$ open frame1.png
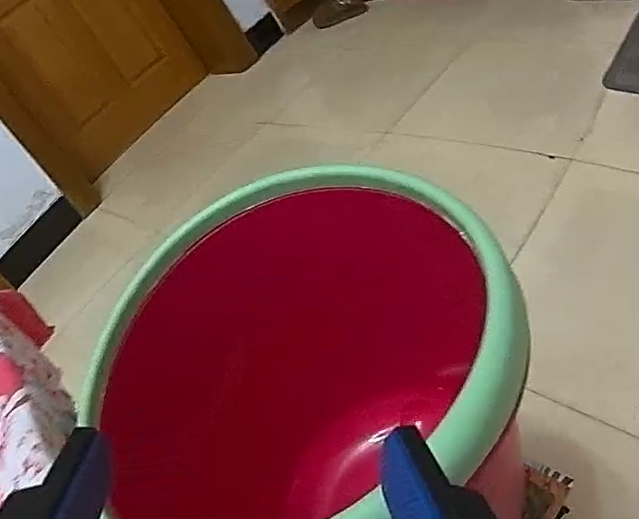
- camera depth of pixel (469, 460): 18 cm
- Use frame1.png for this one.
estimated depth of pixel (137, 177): 191 cm
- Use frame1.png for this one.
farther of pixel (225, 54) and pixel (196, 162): Pixel (225, 54)
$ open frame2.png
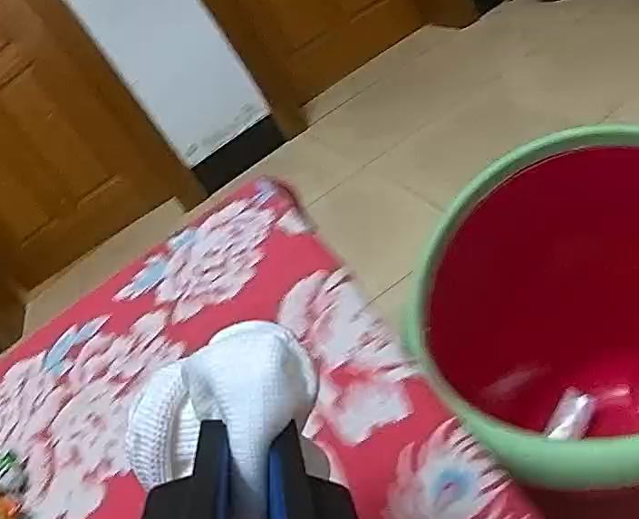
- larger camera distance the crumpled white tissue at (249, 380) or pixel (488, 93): Pixel (488, 93)
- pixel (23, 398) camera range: 41 cm
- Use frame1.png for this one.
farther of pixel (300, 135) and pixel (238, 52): Pixel (238, 52)
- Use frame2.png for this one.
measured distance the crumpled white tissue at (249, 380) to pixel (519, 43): 198 cm
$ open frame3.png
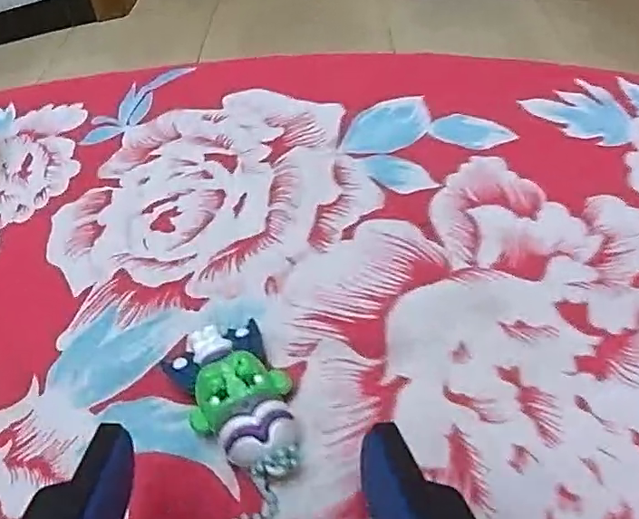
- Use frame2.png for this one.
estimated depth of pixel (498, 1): 213 cm
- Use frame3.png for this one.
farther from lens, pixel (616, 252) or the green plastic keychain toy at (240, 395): Pixel (616, 252)
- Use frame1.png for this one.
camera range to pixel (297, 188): 34 cm
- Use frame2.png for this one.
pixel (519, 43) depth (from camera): 178 cm
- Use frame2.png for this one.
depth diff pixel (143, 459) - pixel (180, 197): -182 cm
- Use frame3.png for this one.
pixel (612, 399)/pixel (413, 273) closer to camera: Pixel (612, 399)
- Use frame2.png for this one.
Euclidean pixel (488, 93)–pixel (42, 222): 172 cm
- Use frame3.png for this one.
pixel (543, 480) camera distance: 14 cm
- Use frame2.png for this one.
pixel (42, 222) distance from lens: 202 cm
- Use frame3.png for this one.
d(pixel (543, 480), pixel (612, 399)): 4 cm
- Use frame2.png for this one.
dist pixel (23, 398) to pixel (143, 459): 36 cm
